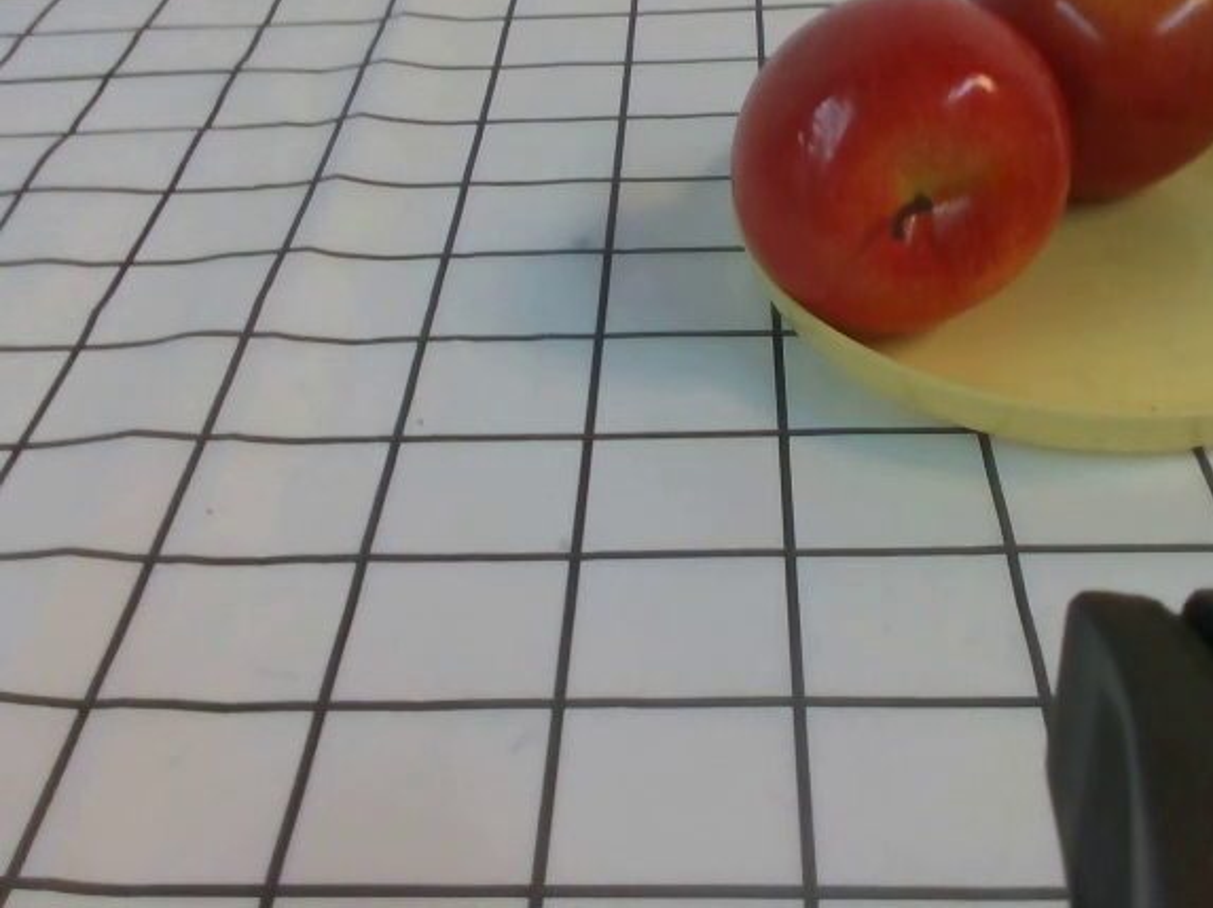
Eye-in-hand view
[request] Which side of the image centre is crowded by the apple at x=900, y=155, right or left?
[reply] right
[request] Which direction, right or left, would you tug the yellow plate at x=1182, y=314 to get it farther from the middle of the image?
[reply] right
[request] With the camera held level facing south, which way from centre lies the apple, west or east?
[reply] west
